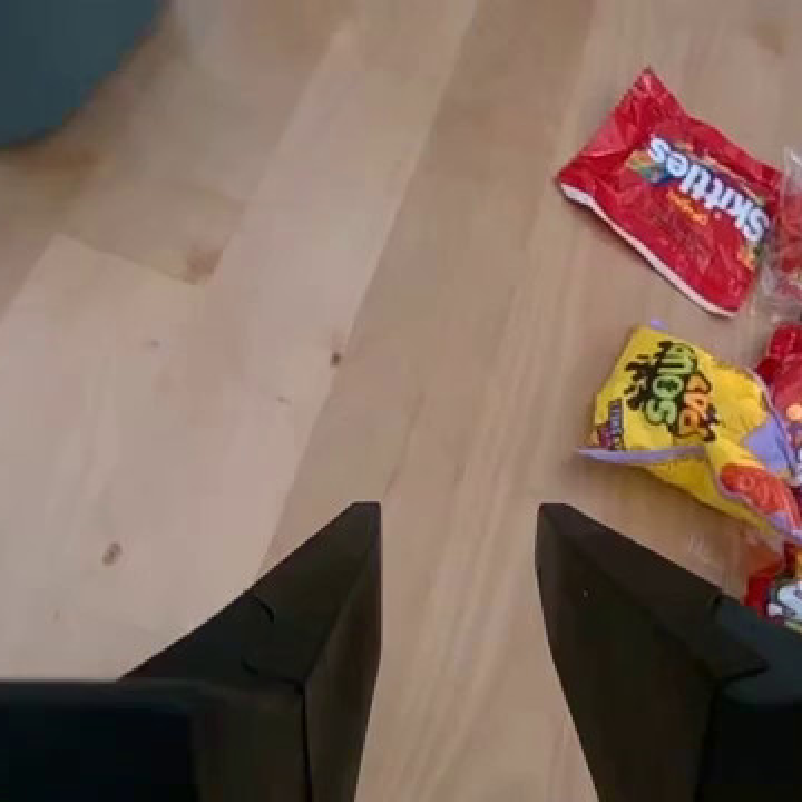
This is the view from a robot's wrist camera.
If only the right half of the picture were kept, would the yellow packet located at (685, 422) be cropped out?
A. no
B. yes
A
After turning this image 90 degrees to the right, is the yellow packet located at (685, 422) in the bottom or top half?
A. bottom
B. top
A
